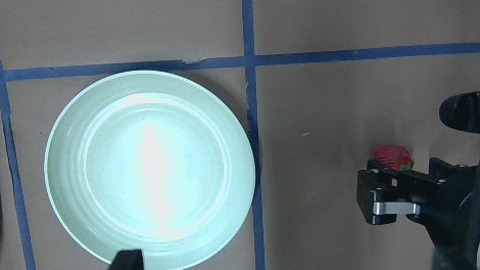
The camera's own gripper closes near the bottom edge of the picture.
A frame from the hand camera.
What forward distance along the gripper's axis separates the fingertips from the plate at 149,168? 11.9 inches along the approach axis.
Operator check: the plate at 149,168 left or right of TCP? It's left for the plate at 149,168.
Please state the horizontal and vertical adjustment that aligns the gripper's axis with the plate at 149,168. The gripper should go 4.7 inches to the left and 1.8 inches down.
